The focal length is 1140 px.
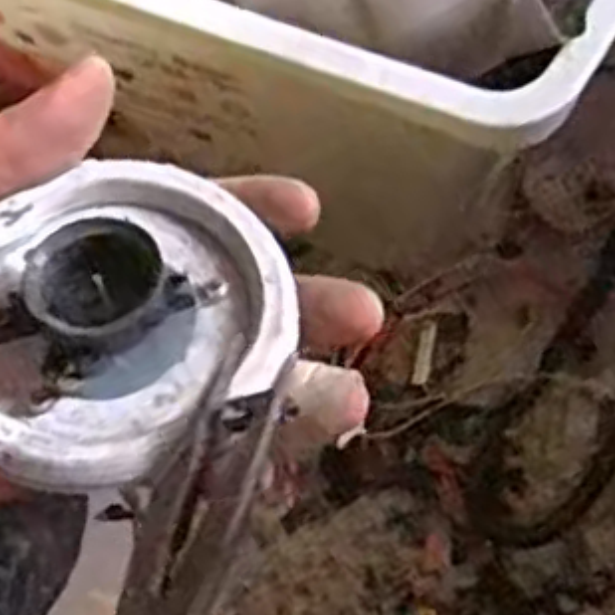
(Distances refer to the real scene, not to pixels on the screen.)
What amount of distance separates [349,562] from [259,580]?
58 mm

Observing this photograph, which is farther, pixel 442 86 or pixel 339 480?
pixel 339 480

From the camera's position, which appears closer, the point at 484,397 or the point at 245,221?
the point at 245,221

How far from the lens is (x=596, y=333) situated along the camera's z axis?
0.764 metres

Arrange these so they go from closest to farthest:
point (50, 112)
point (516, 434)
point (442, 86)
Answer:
point (50, 112)
point (442, 86)
point (516, 434)

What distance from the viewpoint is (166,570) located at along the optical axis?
273 millimetres

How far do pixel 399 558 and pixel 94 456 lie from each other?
47.0 centimetres

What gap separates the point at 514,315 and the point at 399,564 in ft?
0.604

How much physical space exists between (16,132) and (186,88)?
288 millimetres

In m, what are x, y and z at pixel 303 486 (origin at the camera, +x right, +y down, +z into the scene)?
(-0.003, 0.116, 0.743)

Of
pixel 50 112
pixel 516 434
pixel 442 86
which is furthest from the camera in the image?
pixel 516 434

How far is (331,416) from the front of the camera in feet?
0.969

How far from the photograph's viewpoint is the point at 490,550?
71.7cm

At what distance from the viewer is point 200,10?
49.4cm

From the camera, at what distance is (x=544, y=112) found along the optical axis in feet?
1.569

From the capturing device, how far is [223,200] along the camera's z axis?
1.074 ft

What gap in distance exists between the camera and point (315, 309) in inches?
12.32

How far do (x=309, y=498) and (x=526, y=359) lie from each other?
17.2 centimetres

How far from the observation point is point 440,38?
52.0cm

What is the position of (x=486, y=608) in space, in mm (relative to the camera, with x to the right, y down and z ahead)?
(111, 186, 710)

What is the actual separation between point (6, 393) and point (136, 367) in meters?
0.037

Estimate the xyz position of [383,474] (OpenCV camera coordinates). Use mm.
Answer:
(49, 108, 740)
